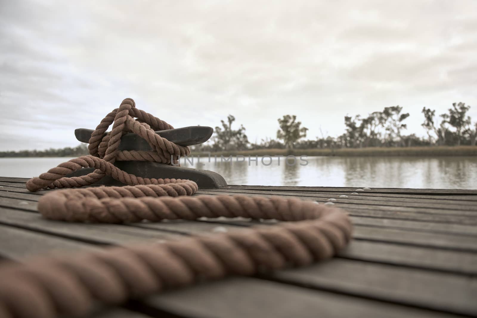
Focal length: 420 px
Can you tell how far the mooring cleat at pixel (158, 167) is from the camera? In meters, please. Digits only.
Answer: 0.989
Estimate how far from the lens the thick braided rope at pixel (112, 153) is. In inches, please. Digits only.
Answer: 38.7
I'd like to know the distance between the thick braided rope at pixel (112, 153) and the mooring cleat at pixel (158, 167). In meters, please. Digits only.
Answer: 0.111
